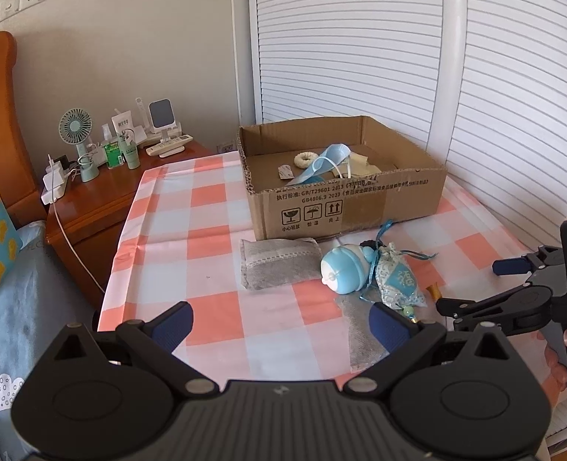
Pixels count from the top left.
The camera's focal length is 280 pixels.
Measured from the camera, is the cardboard box at (351,209) farther than the wooden nightstand at (98,205)? (Y/N)
N

Would you say the surface at (331,48) lies more than 0.94 m from where the camera is? (Y/N)
N

Quick one: the grey pouch at (279,262) or the small fan at (76,129), which is farther out from the camera?
the small fan

Would you say the blue embroidered sachet at (395,281) lies more than 0.42 m from where the camera is? (Y/N)
N

Which of the surface at (134,40) and the blue face mask at (323,164) is at the front, depth-wise?
the blue face mask at (323,164)

